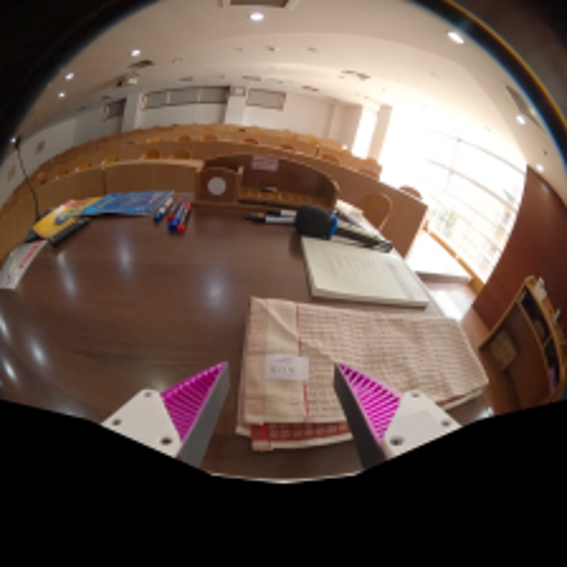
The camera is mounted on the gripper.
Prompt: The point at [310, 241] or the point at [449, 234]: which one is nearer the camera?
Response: point at [310, 241]

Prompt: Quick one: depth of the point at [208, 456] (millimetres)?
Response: 142

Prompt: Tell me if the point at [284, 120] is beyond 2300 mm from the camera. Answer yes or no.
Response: yes

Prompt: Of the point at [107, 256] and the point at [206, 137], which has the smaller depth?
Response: point at [107, 256]

